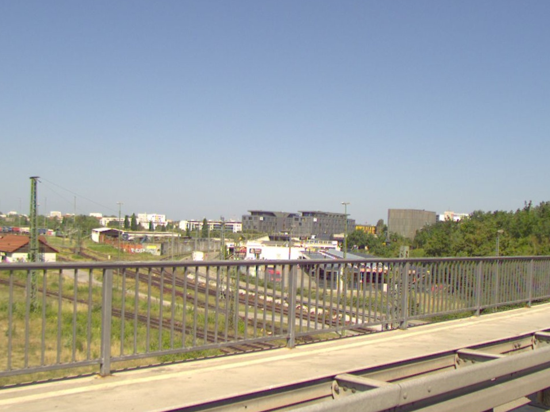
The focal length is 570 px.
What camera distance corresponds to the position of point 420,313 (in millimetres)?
8560

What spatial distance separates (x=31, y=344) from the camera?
44414 millimetres

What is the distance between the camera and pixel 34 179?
58.3 metres

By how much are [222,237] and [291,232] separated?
9773 millimetres

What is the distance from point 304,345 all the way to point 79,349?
18.8 metres

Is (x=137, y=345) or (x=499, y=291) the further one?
(x=137, y=345)

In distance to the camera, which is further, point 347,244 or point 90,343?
point 347,244

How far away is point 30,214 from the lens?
58102 mm

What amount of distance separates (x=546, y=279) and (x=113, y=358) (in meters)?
34.2

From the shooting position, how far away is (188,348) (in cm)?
4172

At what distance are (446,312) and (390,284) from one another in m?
1.59

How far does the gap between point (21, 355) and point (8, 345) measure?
3971 mm

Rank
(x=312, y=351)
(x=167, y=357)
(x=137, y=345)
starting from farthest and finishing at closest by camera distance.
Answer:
(x=312, y=351) → (x=137, y=345) → (x=167, y=357)

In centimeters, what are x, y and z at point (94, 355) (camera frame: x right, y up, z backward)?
(-1303, -1041, -4003)

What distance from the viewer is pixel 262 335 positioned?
175 ft

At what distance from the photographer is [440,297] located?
886 cm

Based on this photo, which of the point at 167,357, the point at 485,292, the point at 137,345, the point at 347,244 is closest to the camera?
the point at 485,292

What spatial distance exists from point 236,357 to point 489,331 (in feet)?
125

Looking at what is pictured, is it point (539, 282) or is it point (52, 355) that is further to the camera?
point (52, 355)

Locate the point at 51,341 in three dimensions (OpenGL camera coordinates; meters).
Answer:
(-18.37, -10.67, -45.32)

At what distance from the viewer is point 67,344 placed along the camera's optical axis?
143 ft

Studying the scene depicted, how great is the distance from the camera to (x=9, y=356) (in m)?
39.7

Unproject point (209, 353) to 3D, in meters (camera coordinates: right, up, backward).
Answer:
(-4.93, -10.55, -41.67)
